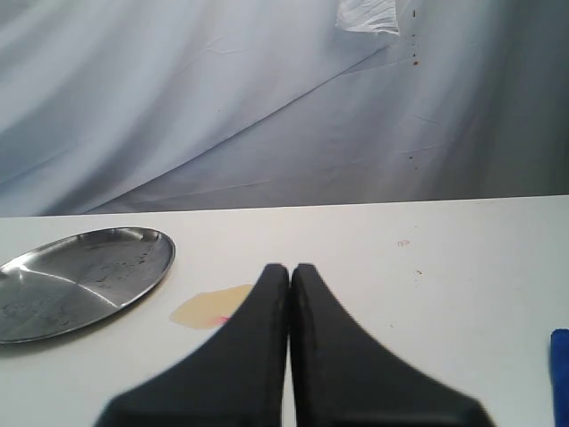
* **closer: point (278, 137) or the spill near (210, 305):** the spill near (210, 305)
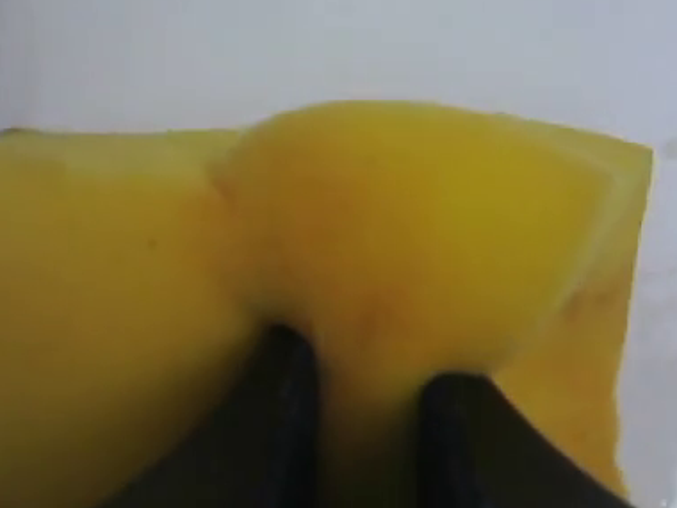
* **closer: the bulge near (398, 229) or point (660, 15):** the bulge near (398, 229)
